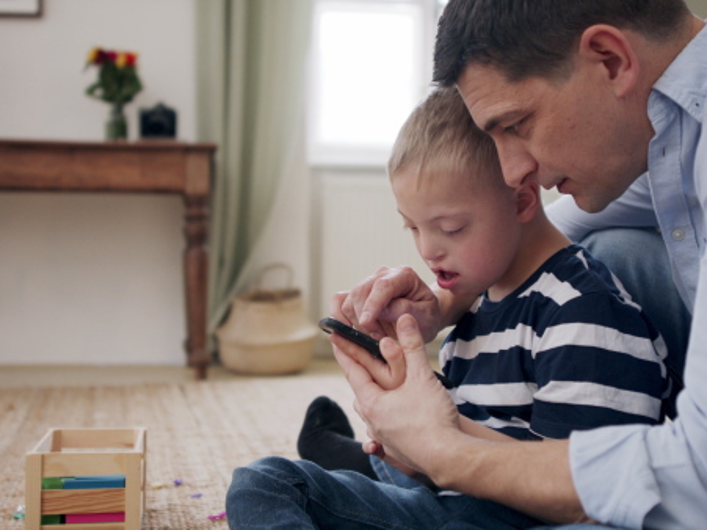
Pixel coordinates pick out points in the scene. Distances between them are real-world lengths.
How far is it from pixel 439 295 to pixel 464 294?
0.08 metres

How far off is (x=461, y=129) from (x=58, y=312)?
104 inches

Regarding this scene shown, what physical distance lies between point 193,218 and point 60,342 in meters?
0.88

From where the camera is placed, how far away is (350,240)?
349cm

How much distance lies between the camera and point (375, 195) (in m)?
3.49

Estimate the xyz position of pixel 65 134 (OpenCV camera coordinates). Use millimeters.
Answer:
(-1084, -492, 3345)

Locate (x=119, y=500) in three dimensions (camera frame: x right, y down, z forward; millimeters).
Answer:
(-342, 346, 1301)

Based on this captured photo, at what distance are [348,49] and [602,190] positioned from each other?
9.13 ft

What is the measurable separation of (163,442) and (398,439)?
50.7 inches

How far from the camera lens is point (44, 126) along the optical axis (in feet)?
11.0

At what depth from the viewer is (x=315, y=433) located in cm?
161

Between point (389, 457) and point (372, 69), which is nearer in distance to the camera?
point (389, 457)

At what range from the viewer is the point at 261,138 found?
337 cm

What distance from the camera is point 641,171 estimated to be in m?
1.00

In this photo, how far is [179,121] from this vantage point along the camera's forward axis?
134 inches

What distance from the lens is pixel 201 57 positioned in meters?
3.34

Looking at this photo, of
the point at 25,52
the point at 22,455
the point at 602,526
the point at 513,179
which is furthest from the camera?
the point at 25,52

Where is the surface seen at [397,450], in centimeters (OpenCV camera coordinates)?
(5, 20, 94)

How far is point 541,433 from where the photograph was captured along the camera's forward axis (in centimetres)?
96

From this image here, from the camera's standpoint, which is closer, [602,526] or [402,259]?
[602,526]

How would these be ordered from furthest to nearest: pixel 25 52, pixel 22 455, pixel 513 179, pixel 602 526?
pixel 25 52 → pixel 22 455 → pixel 513 179 → pixel 602 526

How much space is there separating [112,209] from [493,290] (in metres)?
2.50

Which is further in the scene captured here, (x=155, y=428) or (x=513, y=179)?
(x=155, y=428)
